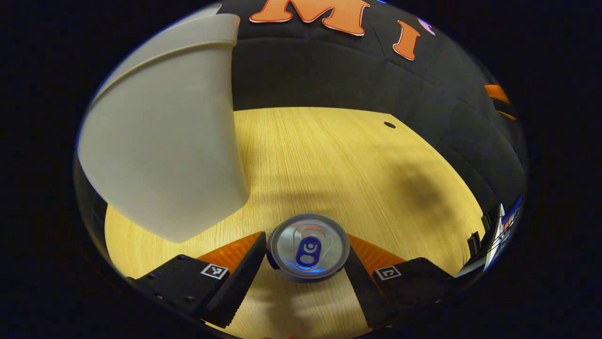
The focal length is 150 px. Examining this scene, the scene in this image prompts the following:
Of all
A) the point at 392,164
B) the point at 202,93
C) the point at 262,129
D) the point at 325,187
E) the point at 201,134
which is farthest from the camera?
the point at 262,129

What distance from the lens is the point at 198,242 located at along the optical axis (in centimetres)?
17.1

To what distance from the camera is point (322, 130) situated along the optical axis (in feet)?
1.33

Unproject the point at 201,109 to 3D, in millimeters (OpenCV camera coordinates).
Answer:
(-89, -65, 101)

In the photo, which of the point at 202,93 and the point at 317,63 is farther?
the point at 317,63

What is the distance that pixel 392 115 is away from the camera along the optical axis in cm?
58.2

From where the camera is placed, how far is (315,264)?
93mm

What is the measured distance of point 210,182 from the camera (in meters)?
0.16

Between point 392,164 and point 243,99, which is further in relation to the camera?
point 243,99

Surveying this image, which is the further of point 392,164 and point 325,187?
point 392,164

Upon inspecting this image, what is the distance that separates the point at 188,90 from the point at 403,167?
0.44 meters

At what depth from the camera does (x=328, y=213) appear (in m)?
0.23

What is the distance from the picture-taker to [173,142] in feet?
0.32

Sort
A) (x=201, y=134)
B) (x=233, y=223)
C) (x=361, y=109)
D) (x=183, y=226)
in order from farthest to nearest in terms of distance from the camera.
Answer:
(x=361, y=109) > (x=233, y=223) > (x=183, y=226) > (x=201, y=134)

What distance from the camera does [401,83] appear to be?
0.42 meters

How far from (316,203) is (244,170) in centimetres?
15.5

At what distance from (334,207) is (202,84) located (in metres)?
0.25

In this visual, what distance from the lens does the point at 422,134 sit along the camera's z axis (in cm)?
68.1

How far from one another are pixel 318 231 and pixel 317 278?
44mm

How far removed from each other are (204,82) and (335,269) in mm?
201

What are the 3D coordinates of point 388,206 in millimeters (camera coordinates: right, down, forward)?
(163, 71, 243)

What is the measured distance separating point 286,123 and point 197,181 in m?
0.33

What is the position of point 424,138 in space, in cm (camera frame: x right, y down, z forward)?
(78.2, -24.8, 68.9)
